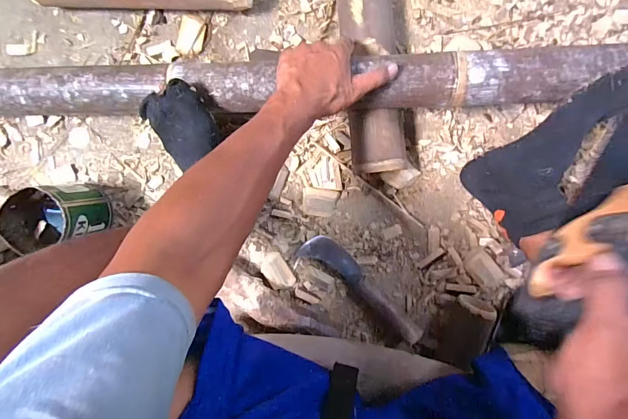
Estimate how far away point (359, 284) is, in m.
0.58
